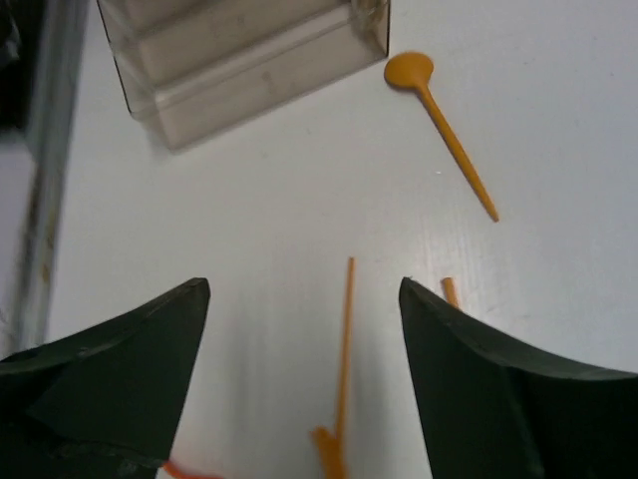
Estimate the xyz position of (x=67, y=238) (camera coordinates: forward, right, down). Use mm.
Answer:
(363, -236, -7)

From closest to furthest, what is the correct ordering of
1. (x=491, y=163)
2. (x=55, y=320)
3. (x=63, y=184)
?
(x=491, y=163) → (x=55, y=320) → (x=63, y=184)

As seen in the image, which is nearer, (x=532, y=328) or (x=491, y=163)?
(x=532, y=328)

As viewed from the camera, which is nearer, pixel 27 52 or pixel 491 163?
pixel 491 163

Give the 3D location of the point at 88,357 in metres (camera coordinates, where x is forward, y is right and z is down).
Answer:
(0.074, -0.044, 0.022)

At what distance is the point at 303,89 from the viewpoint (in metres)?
0.36

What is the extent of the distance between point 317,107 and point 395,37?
100mm

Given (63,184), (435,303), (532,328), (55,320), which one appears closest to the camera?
(435,303)

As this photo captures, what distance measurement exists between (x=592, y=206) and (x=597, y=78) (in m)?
0.11

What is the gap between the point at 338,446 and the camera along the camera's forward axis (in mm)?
277

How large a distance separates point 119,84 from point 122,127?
5.3 cm

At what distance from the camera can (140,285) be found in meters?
0.34

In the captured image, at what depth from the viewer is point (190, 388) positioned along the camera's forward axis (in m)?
0.31

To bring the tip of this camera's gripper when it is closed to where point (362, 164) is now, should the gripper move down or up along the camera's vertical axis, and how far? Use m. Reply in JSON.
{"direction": "up", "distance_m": 0.086}

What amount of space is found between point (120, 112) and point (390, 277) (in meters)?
0.32

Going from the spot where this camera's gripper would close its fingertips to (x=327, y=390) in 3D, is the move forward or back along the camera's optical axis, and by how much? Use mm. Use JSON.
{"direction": "forward", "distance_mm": 140}

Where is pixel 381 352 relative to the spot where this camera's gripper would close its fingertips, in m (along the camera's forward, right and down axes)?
(0.142, 0.053, 0.063)

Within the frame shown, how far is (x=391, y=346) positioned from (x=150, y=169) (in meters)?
0.27

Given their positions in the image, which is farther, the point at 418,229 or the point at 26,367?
the point at 418,229

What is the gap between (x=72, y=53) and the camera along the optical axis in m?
0.42

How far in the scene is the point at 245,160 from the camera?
13.91 inches

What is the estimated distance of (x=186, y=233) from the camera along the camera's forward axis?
1.127 ft

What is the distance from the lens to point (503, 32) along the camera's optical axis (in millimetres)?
345

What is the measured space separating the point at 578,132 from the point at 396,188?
0.499 feet

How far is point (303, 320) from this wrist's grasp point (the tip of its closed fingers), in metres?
0.16

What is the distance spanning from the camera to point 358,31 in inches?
13.77

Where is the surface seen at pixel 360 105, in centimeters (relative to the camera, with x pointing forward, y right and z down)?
(35.0, 3.7, -12.6)
